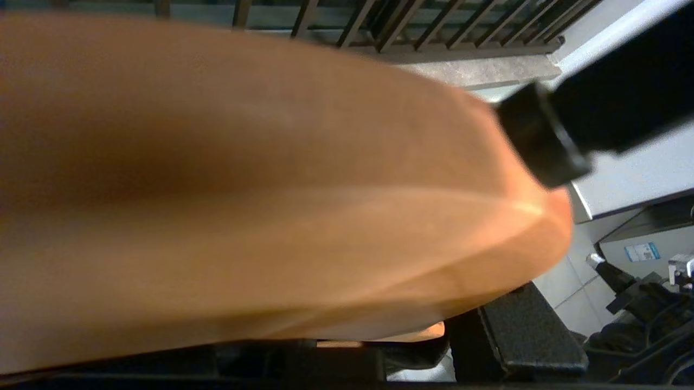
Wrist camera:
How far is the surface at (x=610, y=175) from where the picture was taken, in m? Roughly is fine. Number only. 1.35
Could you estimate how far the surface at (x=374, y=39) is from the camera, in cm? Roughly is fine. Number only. 90
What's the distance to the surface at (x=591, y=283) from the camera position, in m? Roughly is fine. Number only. 1.48
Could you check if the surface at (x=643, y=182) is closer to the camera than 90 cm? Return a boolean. false
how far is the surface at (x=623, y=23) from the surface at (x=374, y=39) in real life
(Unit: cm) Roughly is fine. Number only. 87
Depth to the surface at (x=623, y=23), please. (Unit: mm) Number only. 1151
